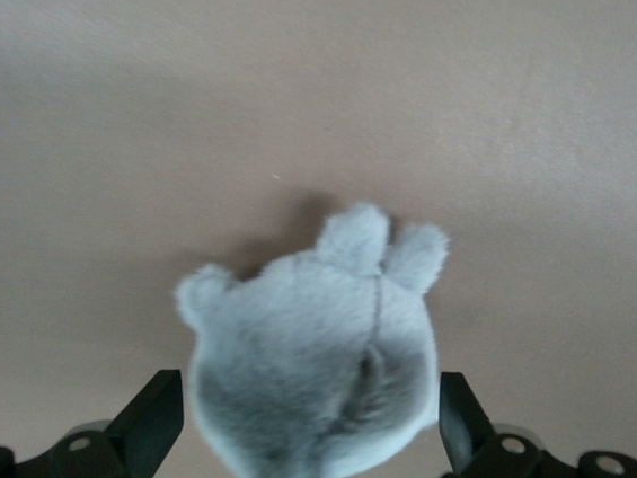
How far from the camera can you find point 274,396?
14.1 centimetres

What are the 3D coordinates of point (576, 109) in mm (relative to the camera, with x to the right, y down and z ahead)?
(106, -53, 173)

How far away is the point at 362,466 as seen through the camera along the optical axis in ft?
0.466

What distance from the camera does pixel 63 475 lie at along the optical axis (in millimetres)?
100

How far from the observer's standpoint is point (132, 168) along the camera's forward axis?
0.575 ft

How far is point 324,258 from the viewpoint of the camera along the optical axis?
15.2 centimetres

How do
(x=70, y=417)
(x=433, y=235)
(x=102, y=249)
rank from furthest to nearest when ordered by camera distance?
(x=70, y=417)
(x=102, y=249)
(x=433, y=235)

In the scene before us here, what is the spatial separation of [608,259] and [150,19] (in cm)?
21.5

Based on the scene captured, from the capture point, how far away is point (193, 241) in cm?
18.4

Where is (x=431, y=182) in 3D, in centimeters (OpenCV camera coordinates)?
(4.7, -2.4, 17.9)

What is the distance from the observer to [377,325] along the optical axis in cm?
14.5

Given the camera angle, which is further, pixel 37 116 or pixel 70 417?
pixel 70 417

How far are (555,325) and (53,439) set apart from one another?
237 mm

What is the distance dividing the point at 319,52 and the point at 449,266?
10.4 centimetres

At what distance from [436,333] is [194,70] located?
15.0 centimetres

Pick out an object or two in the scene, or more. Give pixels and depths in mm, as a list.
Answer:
- grey plush toy (312, 352): 142 mm

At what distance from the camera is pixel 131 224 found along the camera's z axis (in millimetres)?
181

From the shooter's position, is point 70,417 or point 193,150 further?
point 70,417
